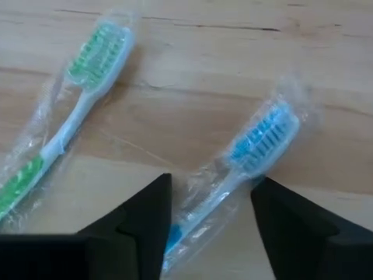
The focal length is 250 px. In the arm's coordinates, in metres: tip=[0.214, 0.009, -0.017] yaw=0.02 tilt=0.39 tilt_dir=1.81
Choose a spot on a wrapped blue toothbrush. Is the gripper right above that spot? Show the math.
Wrapped blue toothbrush: at (254, 152)
Spot straight below the gripper: (212, 184)
Offset right in the picture ≈ 0.017 m
Offset up in the picture ≈ 0.015 m
Picture right, in the arm's axes = (cos(yaw), sin(yaw)) = (cos(0.02), sin(0.02)) = (1.000, 0.020)
Picture up, in the arm's axes = (-sin(yaw), cos(yaw)) = (-0.020, 1.000)
Move = offset right × picture right + offset up × picture up = 0.017 × (1.000, 0.020) + 0.015 × (-0.020, 1.000) = (0.017, 0.015) m
Goal = tip + move = (0.214, 0.009) + (0.017, 0.015) = (0.231, 0.024) m
Length of the move = √(0.017² + 0.015²) = 0.023 m
Lined up (within 0.02 m)? 0.023 ≥ 0.02, so no
